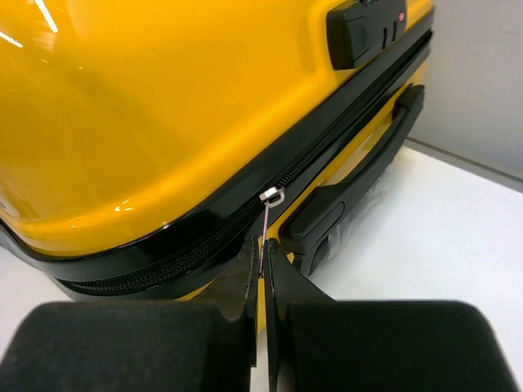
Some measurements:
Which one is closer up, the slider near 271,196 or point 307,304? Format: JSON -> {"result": "point 307,304"}
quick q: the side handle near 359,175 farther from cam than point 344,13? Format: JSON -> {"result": true}
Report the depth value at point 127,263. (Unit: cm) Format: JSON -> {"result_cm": 12.4}
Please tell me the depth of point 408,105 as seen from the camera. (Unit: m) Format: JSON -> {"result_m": 0.253}
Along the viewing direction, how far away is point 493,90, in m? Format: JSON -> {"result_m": 0.338}
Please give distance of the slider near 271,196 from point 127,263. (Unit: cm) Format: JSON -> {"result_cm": 6.6}
